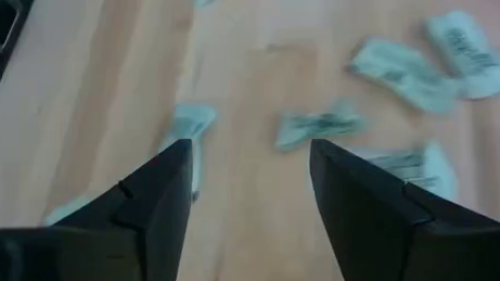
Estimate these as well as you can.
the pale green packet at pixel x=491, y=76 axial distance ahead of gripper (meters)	0.099
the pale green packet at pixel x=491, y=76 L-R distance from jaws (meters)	right: 0.144
